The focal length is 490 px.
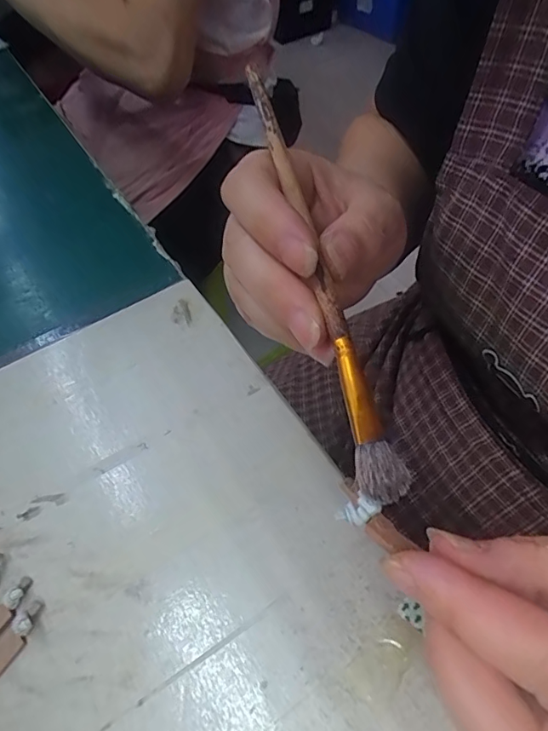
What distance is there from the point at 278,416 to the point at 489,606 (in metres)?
0.168

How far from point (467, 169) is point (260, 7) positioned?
0.580m

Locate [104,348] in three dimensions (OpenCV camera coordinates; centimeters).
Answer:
(-11.0, -1.1, 31.5)

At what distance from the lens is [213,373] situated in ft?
0.964

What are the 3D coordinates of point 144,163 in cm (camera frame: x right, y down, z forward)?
(-18.6, -29.0, 69.8)

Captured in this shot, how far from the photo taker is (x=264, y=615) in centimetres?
21.6

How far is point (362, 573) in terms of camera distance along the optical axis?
0.730ft

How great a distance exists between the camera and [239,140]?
0.717m

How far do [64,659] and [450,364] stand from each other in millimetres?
280

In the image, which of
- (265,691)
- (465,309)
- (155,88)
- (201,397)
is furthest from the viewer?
(155,88)

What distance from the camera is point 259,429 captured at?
0.887ft

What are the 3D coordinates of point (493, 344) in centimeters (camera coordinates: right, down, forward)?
(11.1, -1.1, 24.5)

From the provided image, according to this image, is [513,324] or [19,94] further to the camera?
[19,94]

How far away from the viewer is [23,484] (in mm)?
261

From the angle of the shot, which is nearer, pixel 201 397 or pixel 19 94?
pixel 201 397

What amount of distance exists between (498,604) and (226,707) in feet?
0.453

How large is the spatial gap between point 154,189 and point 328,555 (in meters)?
0.616

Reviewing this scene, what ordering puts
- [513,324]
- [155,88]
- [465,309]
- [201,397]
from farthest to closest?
[155,88]
[201,397]
[465,309]
[513,324]

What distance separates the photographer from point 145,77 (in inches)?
18.76

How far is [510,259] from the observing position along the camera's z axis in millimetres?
227

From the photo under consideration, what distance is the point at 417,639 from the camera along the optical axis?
205 millimetres

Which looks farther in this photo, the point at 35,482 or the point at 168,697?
the point at 35,482

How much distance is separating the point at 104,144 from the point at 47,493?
2.052ft
